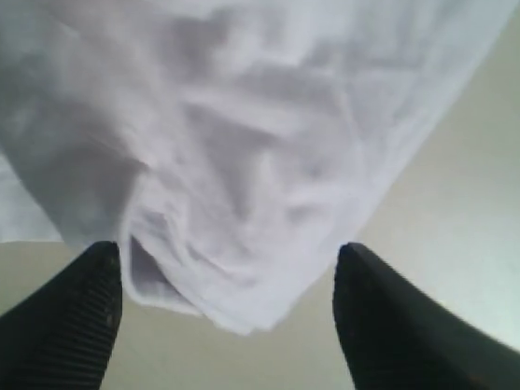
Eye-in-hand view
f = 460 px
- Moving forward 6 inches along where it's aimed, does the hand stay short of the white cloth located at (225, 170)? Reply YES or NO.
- NO
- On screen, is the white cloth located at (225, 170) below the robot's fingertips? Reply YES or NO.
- NO
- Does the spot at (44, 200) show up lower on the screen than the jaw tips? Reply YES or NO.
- NO
